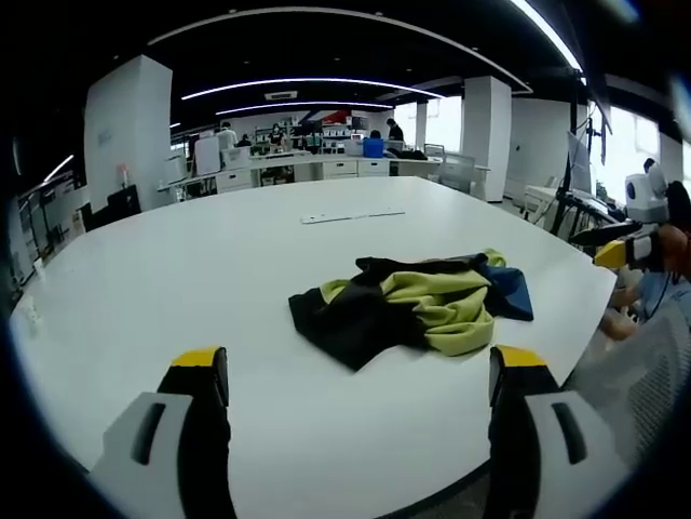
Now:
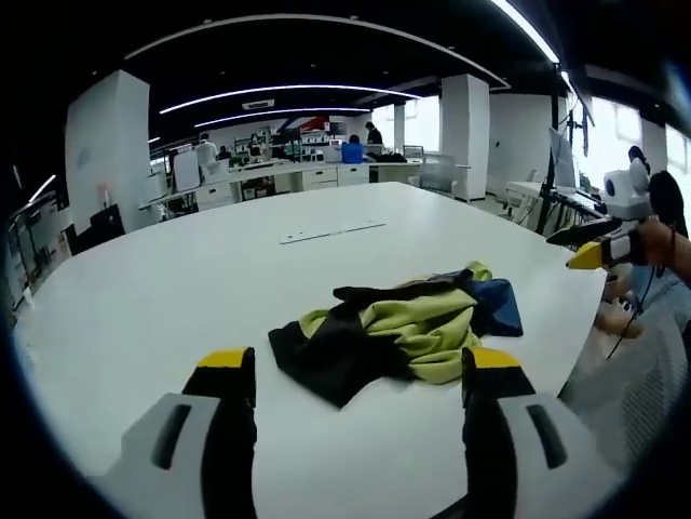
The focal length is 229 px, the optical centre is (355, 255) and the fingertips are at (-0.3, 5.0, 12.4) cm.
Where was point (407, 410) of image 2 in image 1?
[421, 378]
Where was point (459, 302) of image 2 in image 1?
[474, 281]
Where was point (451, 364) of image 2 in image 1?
[466, 336]
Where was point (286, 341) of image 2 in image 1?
[306, 306]
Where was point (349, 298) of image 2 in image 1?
[370, 268]
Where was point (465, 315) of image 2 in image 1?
[480, 293]
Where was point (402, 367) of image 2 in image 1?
[418, 336]
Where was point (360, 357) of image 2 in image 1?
[378, 321]
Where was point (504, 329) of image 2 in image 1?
[516, 312]
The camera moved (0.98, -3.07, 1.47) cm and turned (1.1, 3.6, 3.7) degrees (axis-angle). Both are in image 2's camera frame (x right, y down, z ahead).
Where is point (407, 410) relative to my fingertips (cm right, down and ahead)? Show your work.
Same point in image 1: (421, 378)
Lens distortion: too large to triangulate
Depth ~ 18.3 cm
Right of the camera ~ 5.1 cm
Down from the camera ~ 15.3 cm
Offset = (right, down, depth) - fingertips = (5.1, 15.3, 18.3) - (-0.3, 5.0, 12.4) = (5.4, 10.3, 5.9) cm
Between the fingers? no
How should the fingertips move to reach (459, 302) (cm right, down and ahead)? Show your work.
Same point in image 1: (474, 281)
Lens distortion: too large to triangulate
Depth ~ 26.8 cm
Right of the camera ~ 13.3 cm
Down from the camera ~ 6.1 cm
Offset = (right, down, depth) - fingertips = (13.3, 6.1, 26.8) - (-0.3, 5.0, 12.4) = (13.6, 1.1, 14.4) cm
Between the fingers? no
